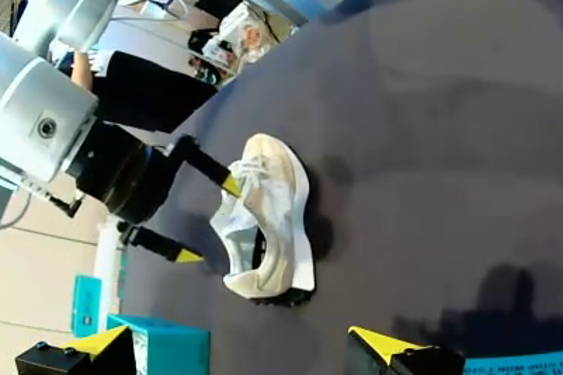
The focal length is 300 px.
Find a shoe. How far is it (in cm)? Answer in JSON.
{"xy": [268, 172], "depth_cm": 44.1}
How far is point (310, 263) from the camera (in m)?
0.413
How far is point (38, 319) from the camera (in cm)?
192.0
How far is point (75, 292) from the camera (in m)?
1.662
